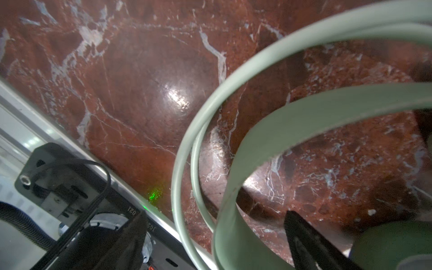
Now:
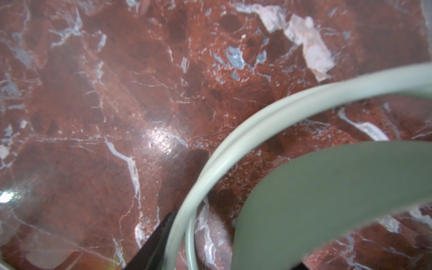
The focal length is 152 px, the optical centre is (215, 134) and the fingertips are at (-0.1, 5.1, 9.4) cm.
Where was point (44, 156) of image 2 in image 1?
[136, 46]
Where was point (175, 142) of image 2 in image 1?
[273, 37]
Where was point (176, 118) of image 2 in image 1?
[281, 7]
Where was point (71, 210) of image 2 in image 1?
[155, 107]
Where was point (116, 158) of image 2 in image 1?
[208, 53]
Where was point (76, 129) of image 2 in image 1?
[172, 15]
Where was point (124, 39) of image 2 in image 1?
out of view
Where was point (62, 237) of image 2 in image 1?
[143, 134]
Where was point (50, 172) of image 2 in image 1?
[140, 65]
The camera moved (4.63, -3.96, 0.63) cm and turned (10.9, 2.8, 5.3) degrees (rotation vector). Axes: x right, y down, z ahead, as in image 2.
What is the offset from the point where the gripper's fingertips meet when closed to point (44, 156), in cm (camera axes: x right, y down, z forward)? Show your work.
Same point in image 1: (136, 46)
Lens distortion: small
Without the rotation = (136, 46) rotated by (-10.9, -2.8, -5.3) degrees = (127, 87)
Shift in x = 127 - 44 = 83 px
Pixels from centre = 127 - 215 = -88 px
Depth = (focal length * move right - pixels from centre * move ahead) / shift = (152 * 4.63 - (-88) * 0.63) / 83 = (703.76 - (-55.44)) / 83 = 759.2 / 83 = 9.1 cm
Right of the camera = (x - centre x) * depth / focal length = (44 - 215) * 9.1 / 152 = -10.2 cm
Down from the camera = (y - centre y) * depth / focal length = (156 - 134) * 9.1 / 152 = 1.3 cm
Offset = (right, down, depth) - fingertips = (-10.2, 1.3, 9.1) - (-0.1, 5.1, 9.4) = (-10.1, -3.8, -0.3) cm
Between the fingers? no
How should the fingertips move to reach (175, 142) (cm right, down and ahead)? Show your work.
Same point in image 1: (273, 37)
Lens distortion: small
Without the rotation = (273, 37) rotated by (-10.9, -2.8, -5.3) degrees = (253, 71)
Shift in x = 253 - 175 = 78 px
Pixels from centre = 253 - 215 = 38 px
Depth = (focal length * move right - pixels from centre * move ahead) / shift = (152 * 4.63 - 38 * 0.63) / 78 = (703.76 - 23.94) / 78 = 679.82 / 78 = 8.7 cm
Right of the camera = (x - centre x) * depth / focal length = (175 - 215) * 8.7 / 152 = -2.3 cm
Down from the camera = (y - centre y) * depth / focal length = (142 - 134) * 8.7 / 152 = 0.5 cm
Offset = (right, down, depth) - fingertips = (-2.3, 0.5, 8.7) - (-0.1, 5.1, 9.4) = (-2.2, -4.6, -0.7) cm
Between the fingers? no
